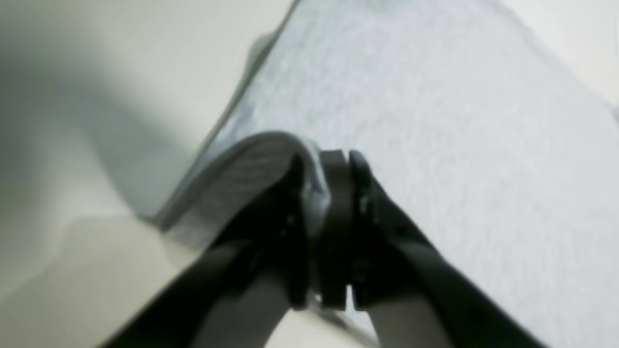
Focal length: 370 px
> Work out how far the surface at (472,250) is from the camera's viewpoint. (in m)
0.262 m
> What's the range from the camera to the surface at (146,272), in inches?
7.0 in
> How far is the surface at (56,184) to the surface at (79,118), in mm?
35 mm
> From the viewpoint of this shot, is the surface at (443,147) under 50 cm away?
yep
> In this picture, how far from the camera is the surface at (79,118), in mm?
187 mm
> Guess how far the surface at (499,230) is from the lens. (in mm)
279 mm
